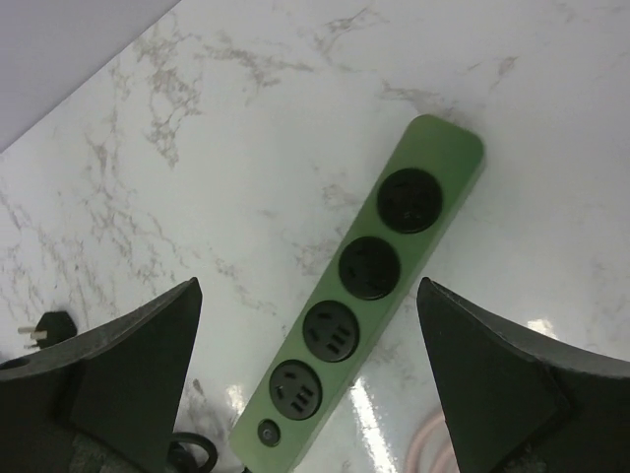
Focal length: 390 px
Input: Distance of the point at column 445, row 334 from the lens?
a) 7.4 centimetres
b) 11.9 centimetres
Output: b) 11.9 centimetres
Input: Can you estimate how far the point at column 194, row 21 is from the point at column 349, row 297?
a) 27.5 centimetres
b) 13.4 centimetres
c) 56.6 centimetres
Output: a) 27.5 centimetres
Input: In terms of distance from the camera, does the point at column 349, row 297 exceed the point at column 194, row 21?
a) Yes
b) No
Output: b) No
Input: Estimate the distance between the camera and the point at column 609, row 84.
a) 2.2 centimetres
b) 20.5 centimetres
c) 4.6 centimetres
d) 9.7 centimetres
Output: b) 20.5 centimetres
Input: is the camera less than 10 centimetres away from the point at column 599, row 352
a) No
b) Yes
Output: a) No
